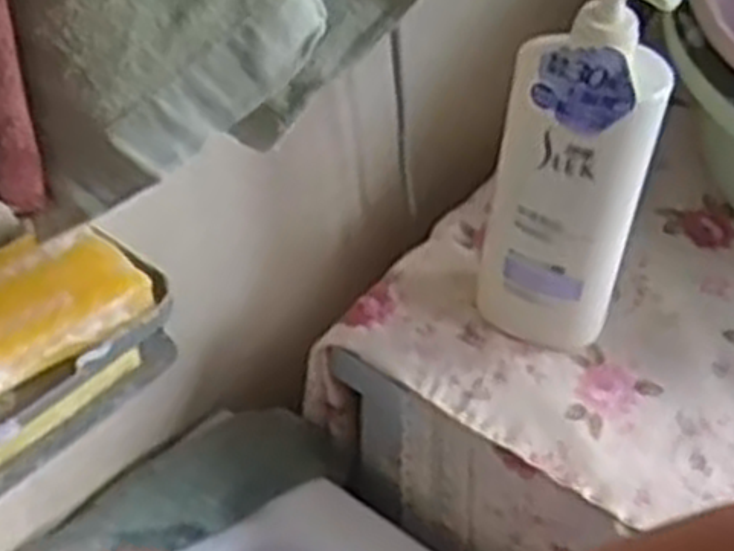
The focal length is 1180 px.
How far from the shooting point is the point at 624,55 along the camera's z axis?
0.613 metres

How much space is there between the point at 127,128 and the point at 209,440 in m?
0.372

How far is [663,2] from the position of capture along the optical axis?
58.4 cm

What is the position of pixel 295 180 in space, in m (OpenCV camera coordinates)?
(-0.045, -0.062, 0.795)

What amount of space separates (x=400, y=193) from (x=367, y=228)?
0.127 feet

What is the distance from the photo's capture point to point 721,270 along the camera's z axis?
2.709 ft

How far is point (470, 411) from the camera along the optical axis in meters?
0.724

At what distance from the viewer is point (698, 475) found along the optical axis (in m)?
0.698

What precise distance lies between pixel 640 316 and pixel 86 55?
452 millimetres

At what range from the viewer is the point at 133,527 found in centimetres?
76.0

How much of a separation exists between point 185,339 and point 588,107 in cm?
31.6

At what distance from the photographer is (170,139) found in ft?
1.594

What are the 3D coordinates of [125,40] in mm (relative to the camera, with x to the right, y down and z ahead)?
(-91, -89, 464)

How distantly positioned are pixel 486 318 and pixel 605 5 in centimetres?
24.4

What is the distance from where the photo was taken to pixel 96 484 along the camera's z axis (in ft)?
2.519

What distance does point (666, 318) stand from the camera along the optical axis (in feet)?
2.595

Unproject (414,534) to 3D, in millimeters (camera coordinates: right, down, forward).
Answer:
(34, 175, 786)
